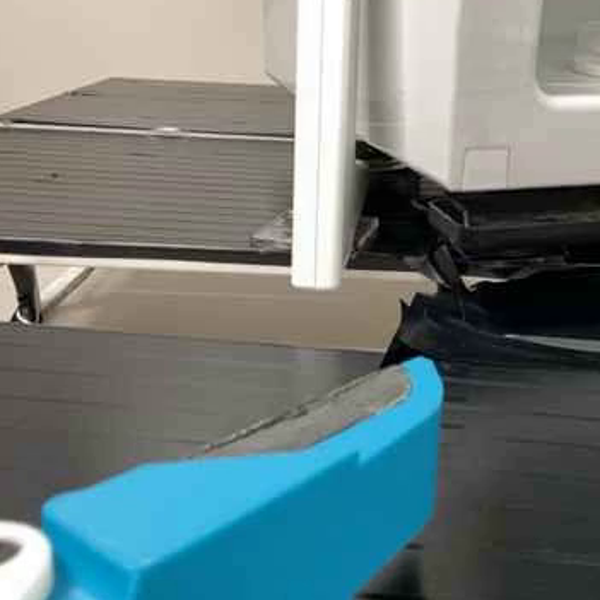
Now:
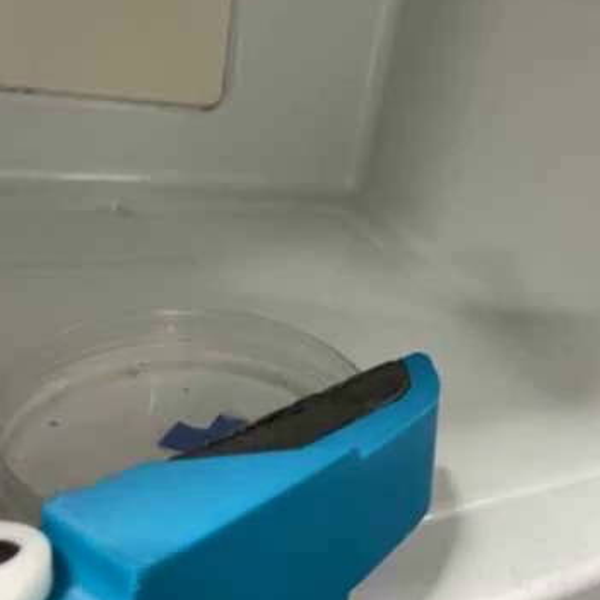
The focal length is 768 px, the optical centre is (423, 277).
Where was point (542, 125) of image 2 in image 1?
out of view
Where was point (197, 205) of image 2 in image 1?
[564, 40]
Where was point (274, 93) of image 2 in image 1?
out of view
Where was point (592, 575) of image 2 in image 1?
out of view
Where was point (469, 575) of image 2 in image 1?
out of view
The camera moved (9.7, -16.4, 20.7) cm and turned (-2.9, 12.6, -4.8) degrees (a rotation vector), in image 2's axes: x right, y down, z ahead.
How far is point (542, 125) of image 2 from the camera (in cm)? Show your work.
In image 1: out of view, so can't triangulate
Estimated depth ~ 30.0 cm
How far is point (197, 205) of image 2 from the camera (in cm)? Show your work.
In image 1: (564, 40)
Lens distortion: small
Corrected for the turn = (564, 40) rotated by (2.9, -12.6, 4.8) degrees = (415, 7)
Parallax in x = 415 - 197 = 218 px
Pixels from centre = 415 - 423 = -8 px
Depth = (focal length * move right - pixels from centre * move ahead) / parallax = (768 * 9.7 - (-8) * 20.7) / 218 = (7449.6 - (-165.6)) / 218 = 7615.2 / 218 = 34.9 cm
